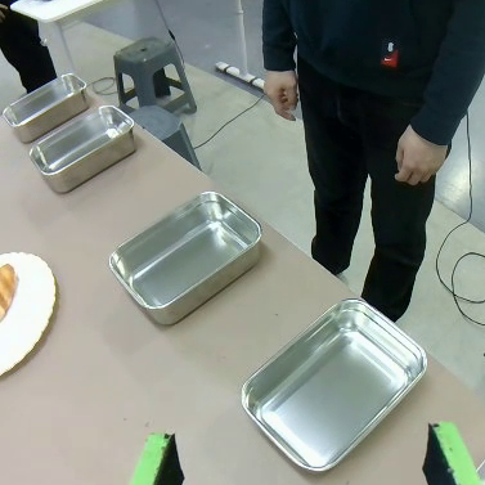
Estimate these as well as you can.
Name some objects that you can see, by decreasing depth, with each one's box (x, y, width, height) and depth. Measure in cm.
1. gray plastic stool: [113, 37, 84, 76], 200.6 cm
2. gray plastic stool: [121, 105, 80, 64], 156.5 cm
3. rectangular metal tray: [3, 73, 84, 70], 80.7 cm
4. rectangular metal tray: [30, 105, 105, 88], 80.0 cm
5. rectangular metal tray: [109, 192, 152, 132], 64.1 cm
6. rectangular metal tray: [242, 300, 185, 171], 53.3 cm

